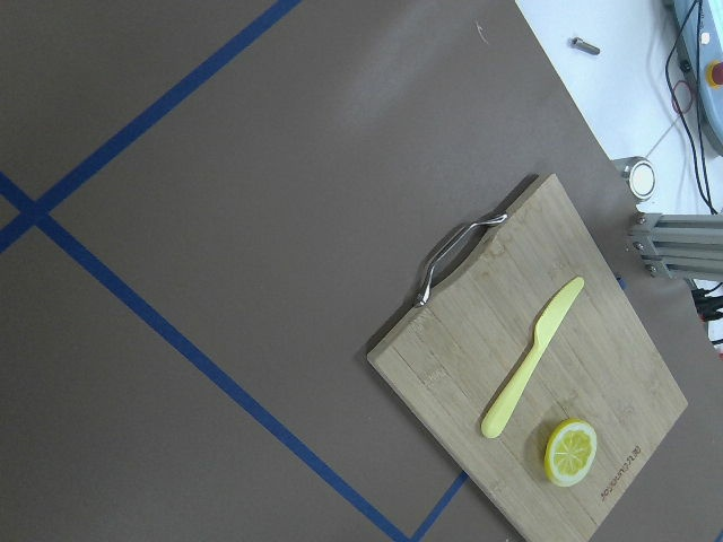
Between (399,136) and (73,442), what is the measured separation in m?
0.322

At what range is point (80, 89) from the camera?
1.076ft

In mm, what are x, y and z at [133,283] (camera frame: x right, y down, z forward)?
(-153, 7, 352)

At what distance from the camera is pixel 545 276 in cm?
48.2

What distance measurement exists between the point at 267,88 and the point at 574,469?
43.3 cm

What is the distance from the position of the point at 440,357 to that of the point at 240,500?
193 mm

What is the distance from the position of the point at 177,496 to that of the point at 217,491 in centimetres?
2.8

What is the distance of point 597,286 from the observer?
1.678ft

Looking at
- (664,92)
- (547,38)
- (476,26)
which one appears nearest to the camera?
(476,26)

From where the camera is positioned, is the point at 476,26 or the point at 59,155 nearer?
the point at 59,155

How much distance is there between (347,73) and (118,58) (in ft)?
0.522

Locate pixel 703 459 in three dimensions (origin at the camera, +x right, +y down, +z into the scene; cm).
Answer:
(41.4, 22.5, 63.4)

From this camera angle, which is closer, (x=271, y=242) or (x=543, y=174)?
(x=271, y=242)

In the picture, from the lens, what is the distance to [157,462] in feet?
1.214

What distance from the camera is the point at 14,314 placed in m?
0.325

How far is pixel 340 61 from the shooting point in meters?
0.396

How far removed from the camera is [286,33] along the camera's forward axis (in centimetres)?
37.7

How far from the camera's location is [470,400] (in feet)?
1.509

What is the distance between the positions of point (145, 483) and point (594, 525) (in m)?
0.447

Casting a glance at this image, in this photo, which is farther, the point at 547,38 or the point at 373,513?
the point at 547,38

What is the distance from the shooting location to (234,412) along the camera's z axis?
1.277 feet

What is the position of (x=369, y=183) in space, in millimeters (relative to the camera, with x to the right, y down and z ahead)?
(6, -72, 416)

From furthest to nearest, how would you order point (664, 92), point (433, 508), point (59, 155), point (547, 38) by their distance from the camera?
1. point (664, 92)
2. point (547, 38)
3. point (433, 508)
4. point (59, 155)
